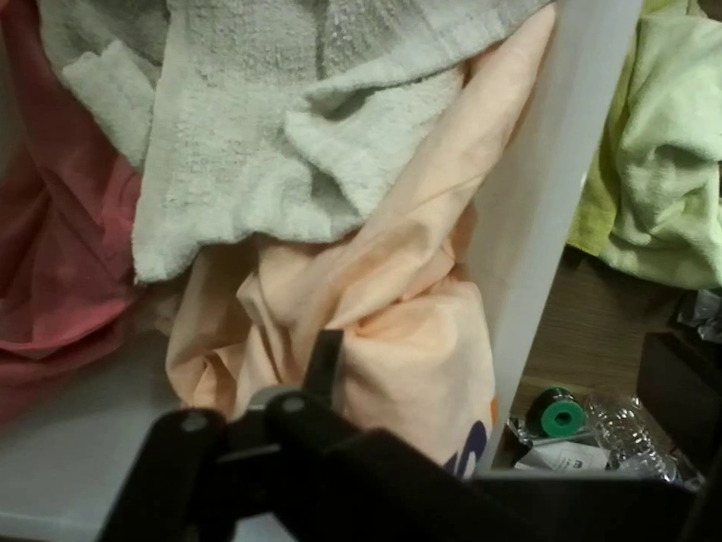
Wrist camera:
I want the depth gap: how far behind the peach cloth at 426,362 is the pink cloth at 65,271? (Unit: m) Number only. 0.091
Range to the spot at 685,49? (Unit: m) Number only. 0.456
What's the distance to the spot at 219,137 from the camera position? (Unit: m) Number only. 0.212
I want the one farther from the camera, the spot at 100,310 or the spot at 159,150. spot at 100,310
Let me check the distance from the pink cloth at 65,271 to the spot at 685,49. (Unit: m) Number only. 0.492
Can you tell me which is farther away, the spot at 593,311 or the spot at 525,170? spot at 593,311
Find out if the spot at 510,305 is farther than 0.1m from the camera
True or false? True
